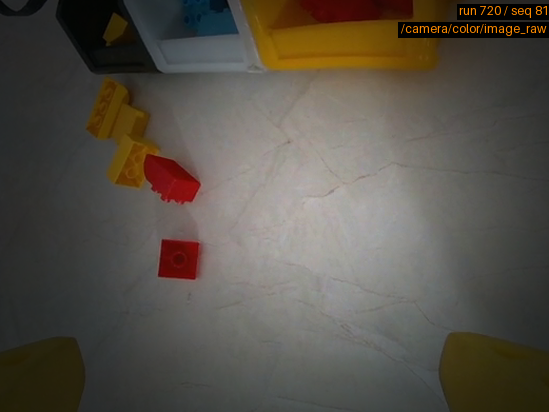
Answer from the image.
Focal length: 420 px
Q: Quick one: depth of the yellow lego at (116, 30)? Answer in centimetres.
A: 41.0 cm.
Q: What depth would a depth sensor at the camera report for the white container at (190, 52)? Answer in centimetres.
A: 33.2 cm.
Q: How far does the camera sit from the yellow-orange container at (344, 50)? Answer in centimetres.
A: 25.6 cm.
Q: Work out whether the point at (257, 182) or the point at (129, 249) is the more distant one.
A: The point at (129, 249).
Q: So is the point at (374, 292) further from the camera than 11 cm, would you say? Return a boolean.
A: True
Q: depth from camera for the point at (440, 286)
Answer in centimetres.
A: 24.4 cm.
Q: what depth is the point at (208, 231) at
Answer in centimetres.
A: 35.3 cm.
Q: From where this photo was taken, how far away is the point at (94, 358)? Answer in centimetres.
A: 42.6 cm.
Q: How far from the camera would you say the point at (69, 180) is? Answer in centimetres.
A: 49.7 cm.
